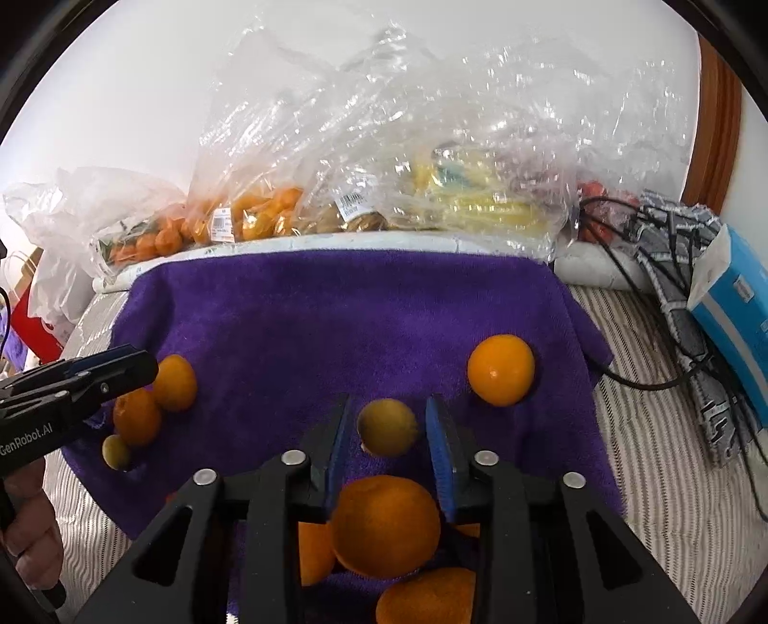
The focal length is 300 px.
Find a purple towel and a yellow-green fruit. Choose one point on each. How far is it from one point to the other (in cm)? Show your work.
Purple towel: at (276, 334), depth ≈ 19.0 cm
Yellow-green fruit: at (388, 427), depth ≈ 11.9 cm
Offset across the image ≈ 8.5 cm
Depth offset = 19.0 - 11.9 = 7.1 cm
Total distance = √(offset across the image² + depth offset²) = √(8.5² + 7.1²) = 11.1 cm
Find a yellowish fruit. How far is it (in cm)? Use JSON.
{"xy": [174, 389], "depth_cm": 14.5}
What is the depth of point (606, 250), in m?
0.160
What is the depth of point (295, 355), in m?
0.178
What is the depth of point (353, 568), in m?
0.076
